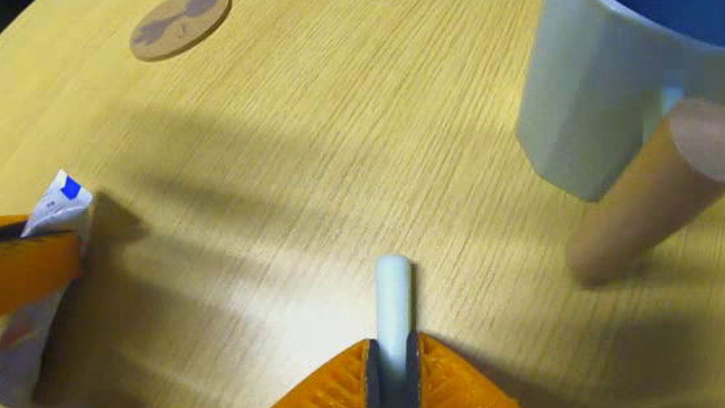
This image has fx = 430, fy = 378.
Input: Is the cup at (634, 52) nearer the camera than the spot at pixel (528, 82), or is it the reverse?
Output: the cup at (634, 52)
Input: Is the spot at pixel (235, 320) nearer the camera than the spot at pixel (342, 26), or is it the reverse?
Output: the spot at pixel (235, 320)
Input: Is the spot at pixel (440, 207) nearer the camera than the spot at pixel (73, 142), or is it the reverse?
Output: the spot at pixel (440, 207)
Input: Between the cup at (634, 52) and the spot at pixel (481, 273), how far is it (mm)?
Output: approximately 105 millimeters
Input: How far from the camera would you say the spot at pixel (481, 273) is (mm)?
Output: approximately 153 millimeters
Input: What distance is the spot at pixel (408, 343) from the camera at (mm)?
Output: approximately 138 millimeters
Input: Measure the spot at pixel (235, 320) to the spot at pixel (408, 343), straight line. I need it in mm.
Output: approximately 73 millimeters
Input: How long would a straight line from the spot at pixel (342, 26) to the spot at pixel (440, 207) be (mm)?
Output: approximately 139 millimeters
